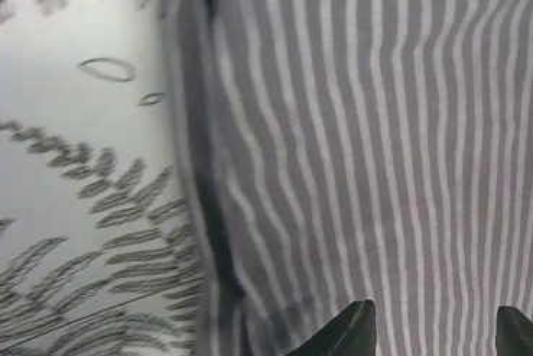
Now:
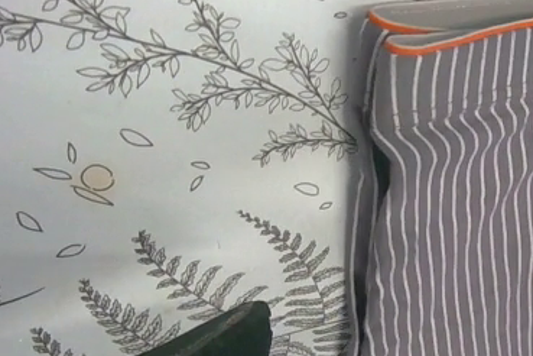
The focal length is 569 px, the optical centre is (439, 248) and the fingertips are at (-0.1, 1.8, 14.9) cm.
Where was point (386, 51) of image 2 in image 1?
out of view
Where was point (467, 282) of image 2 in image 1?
[389, 188]
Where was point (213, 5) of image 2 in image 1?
out of view
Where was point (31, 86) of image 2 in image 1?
out of view
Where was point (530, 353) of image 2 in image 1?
[476, 278]
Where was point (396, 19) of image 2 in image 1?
out of view
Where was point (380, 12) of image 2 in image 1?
out of view
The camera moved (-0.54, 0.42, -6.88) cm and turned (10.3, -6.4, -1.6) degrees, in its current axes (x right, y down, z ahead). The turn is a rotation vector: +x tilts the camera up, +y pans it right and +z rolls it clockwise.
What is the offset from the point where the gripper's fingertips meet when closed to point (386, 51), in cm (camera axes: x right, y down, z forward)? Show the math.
Match in image 1: out of view, so can't triangulate
Depth by eye ≈ 16.0 cm
Right of the camera = (x - centre x) * depth / focal length = (386 - 439) * 16.0 / 569 = -1.5 cm
Down from the camera = (y - centre y) * depth / focal length = (51 - 248) * 16.0 / 569 = -5.5 cm
Offset = (right, down, depth) - fingertips = (-1.5, -5.5, 16.0) - (-0.1, 1.8, 14.9) = (-1.4, -7.3, 1.1) cm
Between the fingers? no
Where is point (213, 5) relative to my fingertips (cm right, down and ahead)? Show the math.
Match in image 1: out of view, so can't triangulate
Depth by eye ≈ 14.5 cm
Right of the camera = (x - centre x) * depth / focal length = (213 - 439) * 14.5 / 569 = -5.8 cm
Down from the camera = (y - centre y) * depth / focal length = (5 - 248) * 14.5 / 569 = -6.2 cm
Offset = (right, down, depth) - fingertips = (-5.8, -6.2, 14.5) - (-0.1, 1.8, 14.9) = (-5.7, -8.0, -0.4) cm
Between the fingers? no
